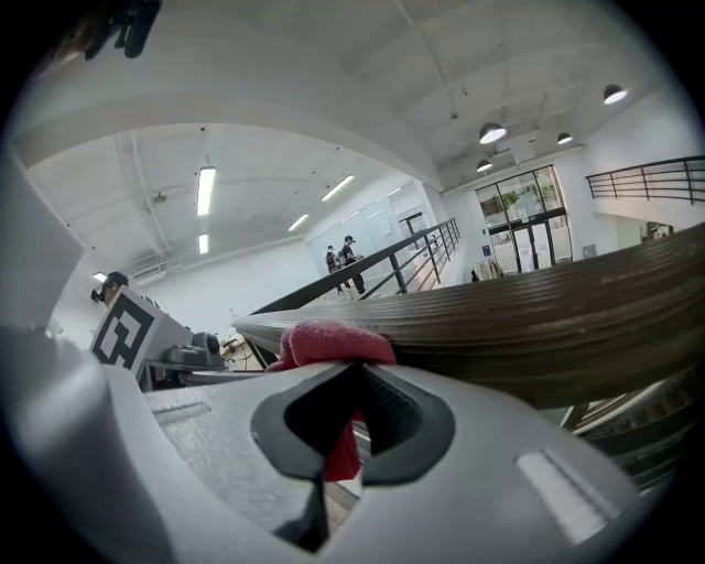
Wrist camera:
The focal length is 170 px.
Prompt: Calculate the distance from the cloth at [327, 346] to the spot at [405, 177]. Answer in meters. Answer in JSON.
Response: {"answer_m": 5.02}

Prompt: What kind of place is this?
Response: A large indoor room with white walls

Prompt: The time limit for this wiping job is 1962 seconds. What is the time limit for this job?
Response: The time limit is 1962 seconds.

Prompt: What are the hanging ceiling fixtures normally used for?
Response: They are used to light up the room.

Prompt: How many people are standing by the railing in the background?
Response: Two

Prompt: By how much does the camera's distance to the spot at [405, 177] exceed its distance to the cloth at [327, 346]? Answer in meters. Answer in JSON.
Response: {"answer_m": 3.97}

